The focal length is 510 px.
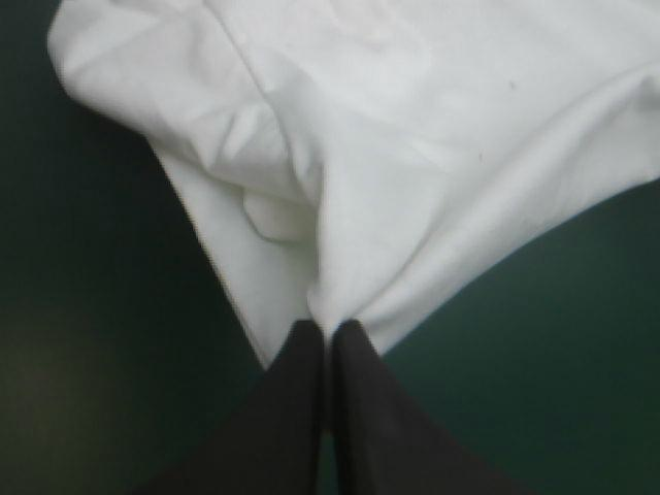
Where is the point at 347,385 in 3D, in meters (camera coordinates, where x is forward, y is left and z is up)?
(0.088, -0.004, -0.028)

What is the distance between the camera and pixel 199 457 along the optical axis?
6.6 centimetres

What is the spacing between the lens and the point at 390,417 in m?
0.08

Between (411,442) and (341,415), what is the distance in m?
0.03

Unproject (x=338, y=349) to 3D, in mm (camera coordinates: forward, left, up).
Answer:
(102, -3, -25)

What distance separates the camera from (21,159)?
249 millimetres

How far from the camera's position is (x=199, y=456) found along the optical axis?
6.7cm

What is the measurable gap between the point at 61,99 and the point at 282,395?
0.742ft

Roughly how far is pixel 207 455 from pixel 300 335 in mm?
41

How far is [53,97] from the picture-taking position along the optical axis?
0.25 m

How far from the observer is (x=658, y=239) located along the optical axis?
0.895 feet

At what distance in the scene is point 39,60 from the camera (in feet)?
0.83

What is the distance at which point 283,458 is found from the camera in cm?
6.6

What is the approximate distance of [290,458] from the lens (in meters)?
0.07

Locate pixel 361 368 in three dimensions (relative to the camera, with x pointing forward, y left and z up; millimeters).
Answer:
(92, -6, -26)

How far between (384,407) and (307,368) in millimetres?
18
